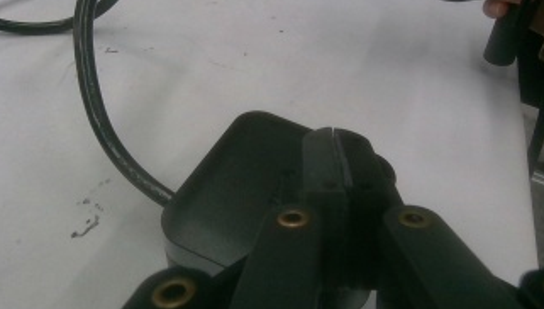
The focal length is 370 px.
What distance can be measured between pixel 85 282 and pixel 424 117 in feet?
0.694

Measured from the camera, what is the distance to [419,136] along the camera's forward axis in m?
0.228

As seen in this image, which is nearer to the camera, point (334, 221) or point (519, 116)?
point (334, 221)

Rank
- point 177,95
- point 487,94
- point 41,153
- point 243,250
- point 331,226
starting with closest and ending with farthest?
point 331,226 → point 243,250 → point 41,153 → point 177,95 → point 487,94

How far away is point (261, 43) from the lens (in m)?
0.273

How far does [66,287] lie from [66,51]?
0.509 feet

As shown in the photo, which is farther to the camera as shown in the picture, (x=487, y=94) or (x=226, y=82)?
(x=487, y=94)

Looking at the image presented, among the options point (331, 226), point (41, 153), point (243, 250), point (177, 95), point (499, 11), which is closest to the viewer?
point (331, 226)

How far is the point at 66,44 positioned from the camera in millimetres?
240

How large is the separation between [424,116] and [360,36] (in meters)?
0.099

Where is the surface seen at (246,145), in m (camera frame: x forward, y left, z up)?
(0.123, 0.008, 0.003)

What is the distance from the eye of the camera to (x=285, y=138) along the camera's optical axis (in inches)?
4.95

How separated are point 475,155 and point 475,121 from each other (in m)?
0.036

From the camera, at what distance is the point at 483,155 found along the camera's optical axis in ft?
0.740

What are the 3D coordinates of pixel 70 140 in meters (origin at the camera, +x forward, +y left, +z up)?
(0.190, 0.100, 0.007)

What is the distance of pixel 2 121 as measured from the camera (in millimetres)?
192

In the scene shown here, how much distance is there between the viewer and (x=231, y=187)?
0.363 feet

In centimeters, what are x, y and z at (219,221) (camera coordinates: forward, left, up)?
(10.3, 1.4, -1.8)

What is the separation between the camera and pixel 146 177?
150 millimetres

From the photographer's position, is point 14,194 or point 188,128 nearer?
point 14,194

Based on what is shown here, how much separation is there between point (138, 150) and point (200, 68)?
0.254 feet

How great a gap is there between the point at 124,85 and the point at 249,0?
148mm

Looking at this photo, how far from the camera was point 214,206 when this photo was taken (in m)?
0.106
